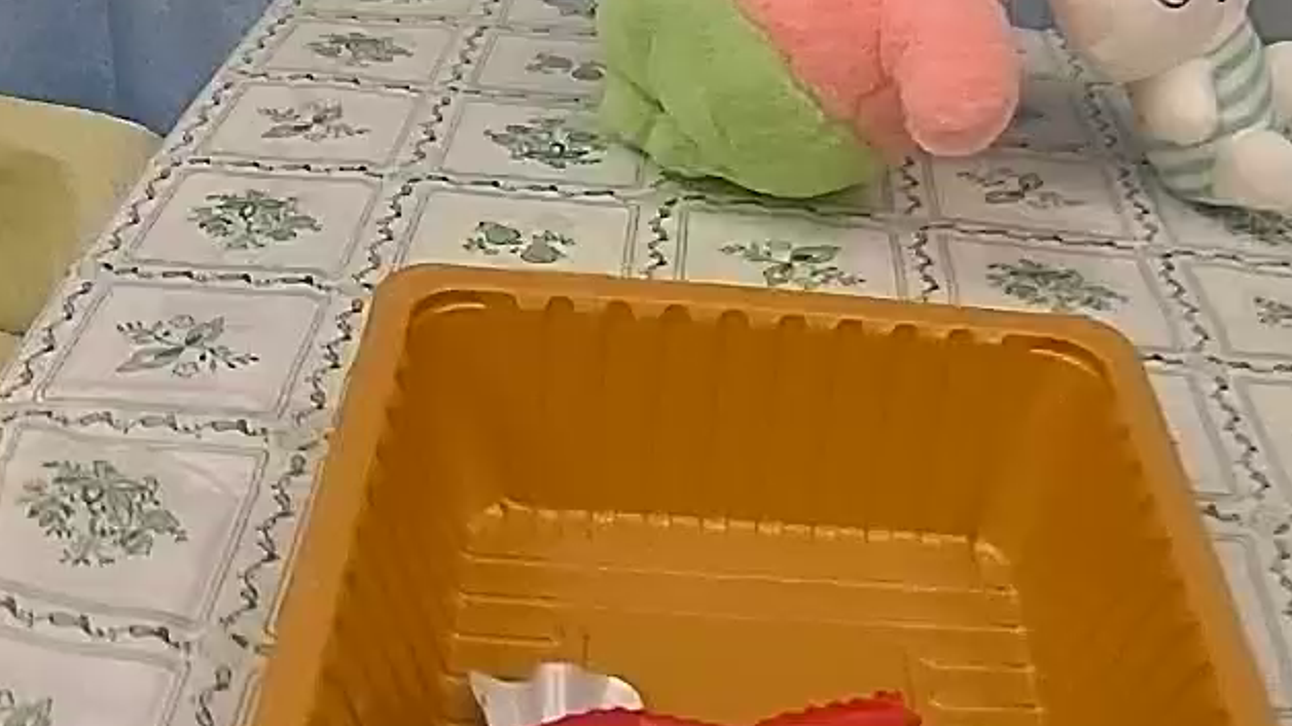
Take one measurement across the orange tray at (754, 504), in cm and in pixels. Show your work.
Actual size ≈ 21.4 cm
Edges: (275, 639), (1242, 643)
Apparent size = √((1242 - 275)² + (643 - 639)²) = 967 px
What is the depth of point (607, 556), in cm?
43.5
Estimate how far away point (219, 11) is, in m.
1.05
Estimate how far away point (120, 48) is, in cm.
110.3
